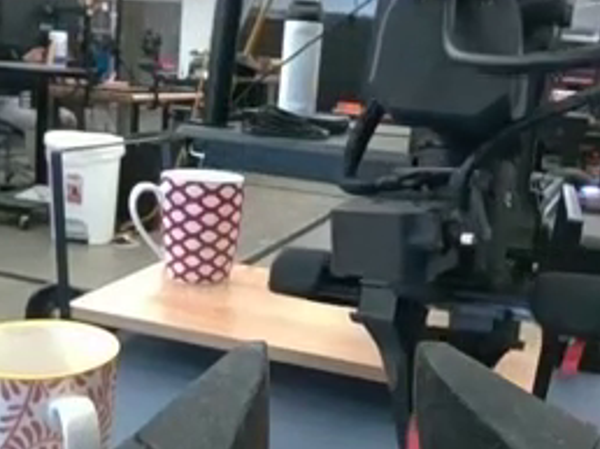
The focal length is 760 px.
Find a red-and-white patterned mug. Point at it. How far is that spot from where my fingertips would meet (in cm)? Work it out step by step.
Where the fingertips would meet: at (346, 374), depth: about 11.0 cm
Red-and-white patterned mug: at (201, 196), depth: about 71.4 cm
Forward = object depth - fingertip depth = 71.4 - 11.0 = 60.4 cm
Right of the fingertips: about -8.1 cm
Down from the fingertips: about -6.3 cm
Total distance = sqrt(forward^2 + right^2 + down^2) = sqrt(60.4^2 + (-8.1)^2 + (-6.3)^2) = 61.3 cm
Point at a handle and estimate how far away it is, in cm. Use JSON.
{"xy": [70, 410], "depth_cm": 36.5}
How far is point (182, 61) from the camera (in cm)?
526.7
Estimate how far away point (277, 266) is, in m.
0.42
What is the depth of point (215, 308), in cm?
68.1
